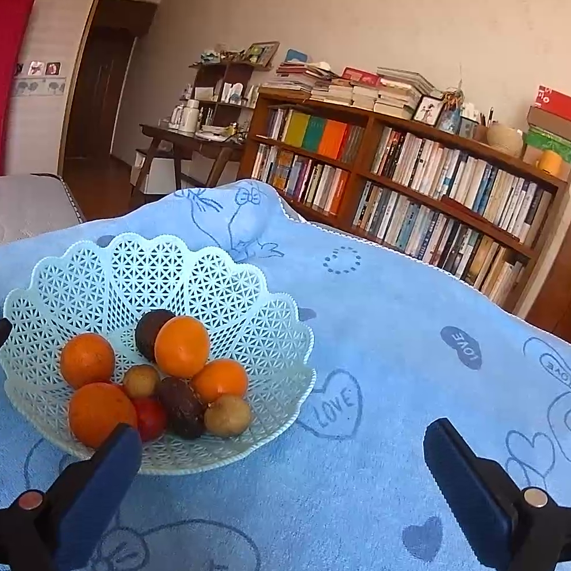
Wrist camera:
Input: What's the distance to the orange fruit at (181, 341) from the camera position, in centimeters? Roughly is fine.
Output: 22 cm
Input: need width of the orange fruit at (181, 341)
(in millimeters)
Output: 36 mm
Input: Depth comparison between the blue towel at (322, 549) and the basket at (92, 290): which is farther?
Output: the basket
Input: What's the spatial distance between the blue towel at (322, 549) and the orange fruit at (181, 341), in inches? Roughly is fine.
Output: 6 in
